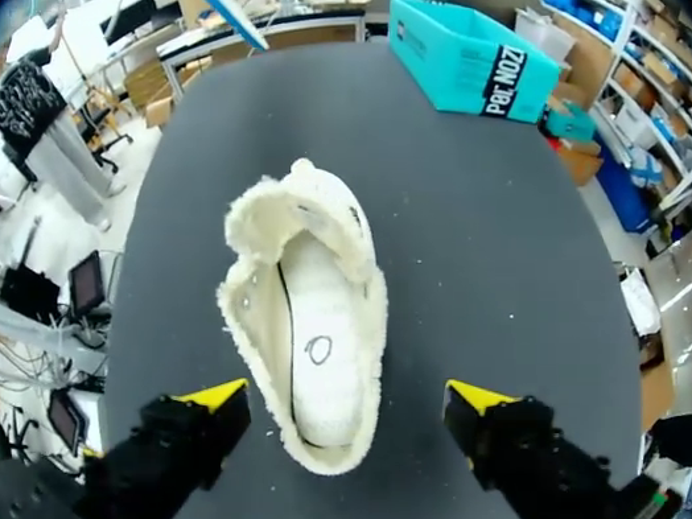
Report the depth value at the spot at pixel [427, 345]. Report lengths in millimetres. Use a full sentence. The distance between the camera and the spot at pixel [427, 345] comes out to 233 mm.
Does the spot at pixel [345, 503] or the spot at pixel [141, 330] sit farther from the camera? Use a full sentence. Between the spot at pixel [345, 503] and the spot at pixel [141, 330], the greater distance from the camera belongs to the spot at pixel [141, 330].
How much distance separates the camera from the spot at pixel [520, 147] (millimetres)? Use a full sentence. From the viewpoint of this photo, the spot at pixel [520, 147] is 364 mm away.
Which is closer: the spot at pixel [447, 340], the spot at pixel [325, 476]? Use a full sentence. In the depth comparison of the spot at pixel [447, 340] and the spot at pixel [325, 476], the closer one is the spot at pixel [325, 476].
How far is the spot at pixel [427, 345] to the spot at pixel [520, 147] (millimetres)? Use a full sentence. From the spot at pixel [427, 345] to the spot at pixel [520, 147] it is 366 mm.
